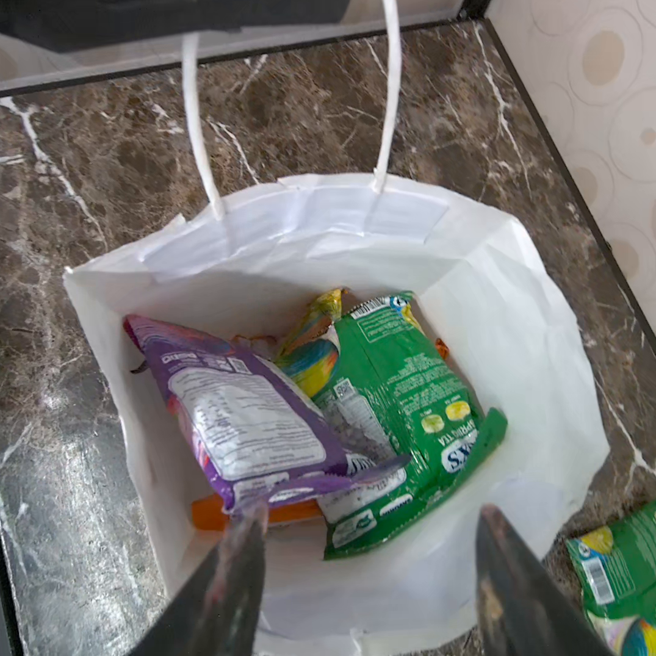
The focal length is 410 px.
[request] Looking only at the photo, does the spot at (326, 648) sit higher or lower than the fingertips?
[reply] The spot at (326, 648) is lower in the photo.
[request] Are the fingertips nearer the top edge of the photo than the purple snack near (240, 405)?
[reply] No.
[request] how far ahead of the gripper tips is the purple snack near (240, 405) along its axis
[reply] The forward distance from the fingertips along the gripper's pointing direction to the purple snack near (240, 405) is 0.088 m.
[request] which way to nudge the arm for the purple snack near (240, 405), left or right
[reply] With the gripper as reference, the purple snack near (240, 405) sits to the left.
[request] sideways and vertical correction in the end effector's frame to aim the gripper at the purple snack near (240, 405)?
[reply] The in-plane displacement from the gripper axis to the purple snack near (240, 405) amounts to 0.058 m left and 0.040 m down.
